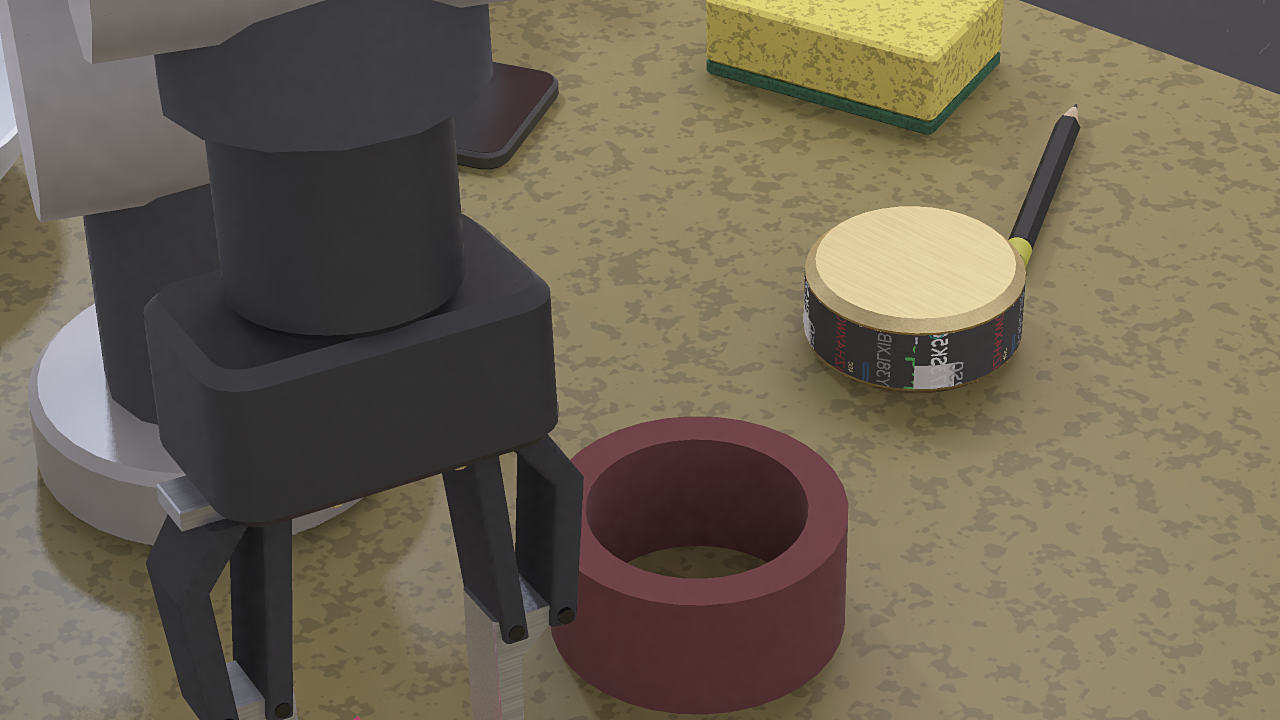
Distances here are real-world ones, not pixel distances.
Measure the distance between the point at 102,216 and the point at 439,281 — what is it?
359 millimetres

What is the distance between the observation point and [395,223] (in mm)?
758

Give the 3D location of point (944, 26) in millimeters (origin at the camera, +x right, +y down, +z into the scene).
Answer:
(131, -143, 1365)

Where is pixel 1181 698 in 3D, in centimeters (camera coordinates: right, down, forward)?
(18.3, 11.4, 107.4)

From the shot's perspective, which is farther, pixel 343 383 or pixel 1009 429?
pixel 1009 429

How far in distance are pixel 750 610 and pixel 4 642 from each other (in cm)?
26.4

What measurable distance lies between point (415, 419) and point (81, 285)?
52.8cm

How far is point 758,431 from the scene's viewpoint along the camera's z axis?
1118 mm

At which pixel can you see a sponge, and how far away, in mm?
(860, 53), 1361 mm

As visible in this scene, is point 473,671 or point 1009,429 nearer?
point 473,671

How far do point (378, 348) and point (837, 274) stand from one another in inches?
18.50

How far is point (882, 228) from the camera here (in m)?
1.25

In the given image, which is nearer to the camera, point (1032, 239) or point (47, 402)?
point (47, 402)

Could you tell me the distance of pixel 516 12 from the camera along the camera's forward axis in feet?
4.78

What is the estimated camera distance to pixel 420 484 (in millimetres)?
1174

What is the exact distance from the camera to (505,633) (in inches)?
33.46

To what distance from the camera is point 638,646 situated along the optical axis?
1059 mm

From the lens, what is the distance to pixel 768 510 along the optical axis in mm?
1121
